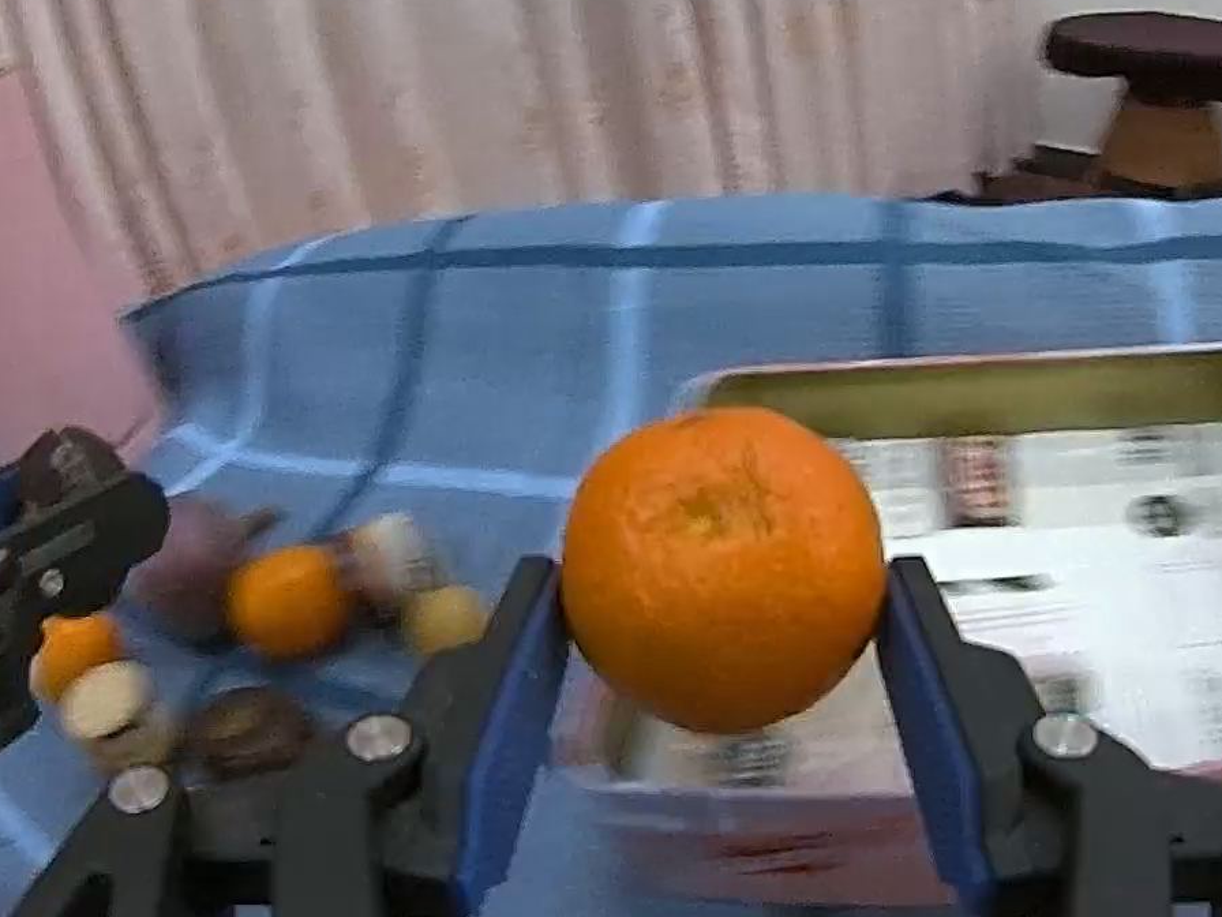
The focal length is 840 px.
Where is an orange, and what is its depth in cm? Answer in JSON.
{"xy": [722, 576], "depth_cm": 9.9}
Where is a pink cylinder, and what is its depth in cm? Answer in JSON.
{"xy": [25, 366], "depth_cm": 30.9}
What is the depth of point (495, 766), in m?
0.078
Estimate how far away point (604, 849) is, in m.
0.178
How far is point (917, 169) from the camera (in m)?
2.077
